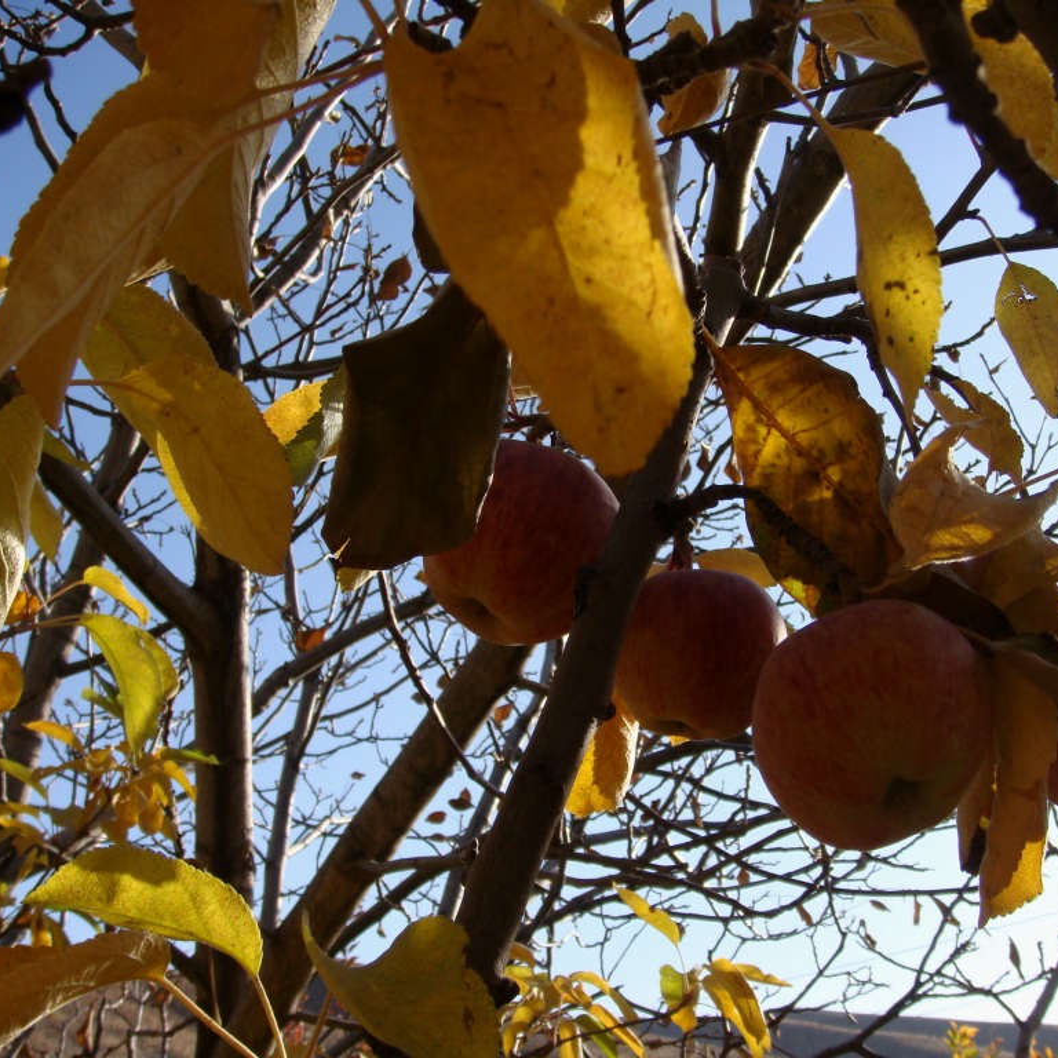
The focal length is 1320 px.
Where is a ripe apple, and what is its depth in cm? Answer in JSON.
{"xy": [871, 723], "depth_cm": 38.0}
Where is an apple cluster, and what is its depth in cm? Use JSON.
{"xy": [807, 689], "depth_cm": 39.0}
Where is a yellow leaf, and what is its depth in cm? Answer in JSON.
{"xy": [90, 237], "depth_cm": 24.3}
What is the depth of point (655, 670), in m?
0.458
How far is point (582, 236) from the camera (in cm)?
22.6
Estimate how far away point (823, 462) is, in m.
0.417
